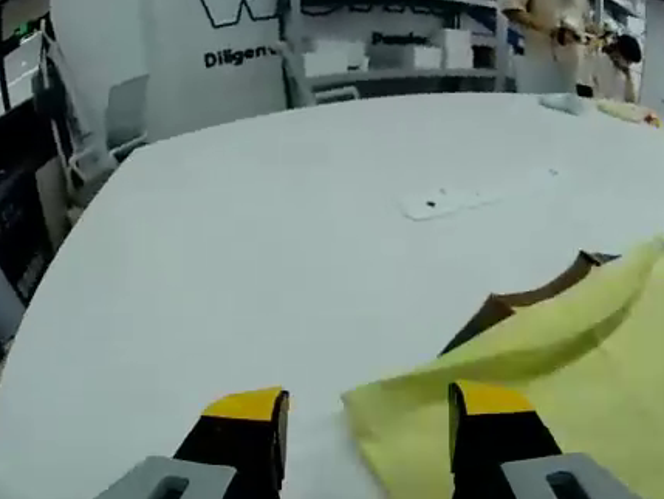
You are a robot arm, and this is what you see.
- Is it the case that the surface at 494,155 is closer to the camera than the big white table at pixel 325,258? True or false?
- False
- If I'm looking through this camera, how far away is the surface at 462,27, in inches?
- About 88.0 inches
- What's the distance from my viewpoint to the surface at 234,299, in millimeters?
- About 249 millimeters
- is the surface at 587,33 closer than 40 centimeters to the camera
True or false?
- False
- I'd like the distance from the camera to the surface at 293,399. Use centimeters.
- About 17.6 centimeters
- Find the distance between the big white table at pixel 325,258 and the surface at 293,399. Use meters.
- About 0.132 meters
